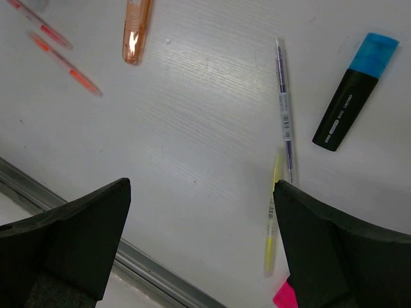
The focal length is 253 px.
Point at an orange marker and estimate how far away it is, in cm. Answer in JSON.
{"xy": [137, 28], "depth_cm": 28.8}
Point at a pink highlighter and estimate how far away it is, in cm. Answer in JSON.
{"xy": [282, 298], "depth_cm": 28.1}
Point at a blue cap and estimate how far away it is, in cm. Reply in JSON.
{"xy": [374, 55], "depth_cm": 21.0}
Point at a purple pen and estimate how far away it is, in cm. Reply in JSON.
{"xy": [284, 115], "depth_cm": 25.3}
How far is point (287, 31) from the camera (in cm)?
24.4
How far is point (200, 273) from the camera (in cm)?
32.8
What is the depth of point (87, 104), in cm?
34.7
